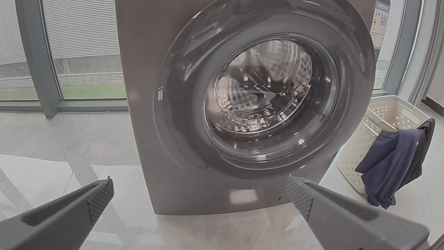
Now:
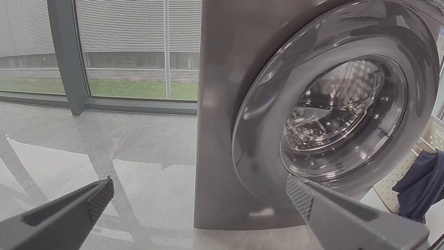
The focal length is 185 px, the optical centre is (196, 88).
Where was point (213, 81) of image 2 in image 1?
[134, 76]
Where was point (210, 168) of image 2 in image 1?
[151, 152]
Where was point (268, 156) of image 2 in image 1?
[195, 138]
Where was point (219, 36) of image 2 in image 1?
[132, 33]
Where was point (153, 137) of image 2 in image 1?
[122, 134]
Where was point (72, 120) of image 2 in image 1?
[46, 124]
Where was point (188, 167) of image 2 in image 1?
hidden
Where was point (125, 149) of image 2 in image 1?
[95, 146]
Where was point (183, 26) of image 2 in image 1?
hidden
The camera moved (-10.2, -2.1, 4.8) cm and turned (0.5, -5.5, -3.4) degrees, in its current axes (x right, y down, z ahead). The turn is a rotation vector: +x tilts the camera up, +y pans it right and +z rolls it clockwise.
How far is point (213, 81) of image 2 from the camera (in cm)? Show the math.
In image 1: (134, 76)
Lens distortion: small
Corrected for the turn = (134, 76) rotated by (-0.5, 5.5, 3.4) degrees = (154, 75)
Disparity in x = 154 - 213 = -59 px
Pixels from centre = 154 - 196 = -42 px
Depth = (focal length · move right - pixels from centre · move ahead) / disparity = (185 · (-10.2) - (-42) · 4.8) / (-59) = (-1887 - (-201.6)) / (-59) = -1685.4 / (-59) = 28.6 cm
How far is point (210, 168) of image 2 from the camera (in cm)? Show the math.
In image 1: (151, 152)
Lens distortion: too large to triangulate
Depth ≈ 36.6 cm
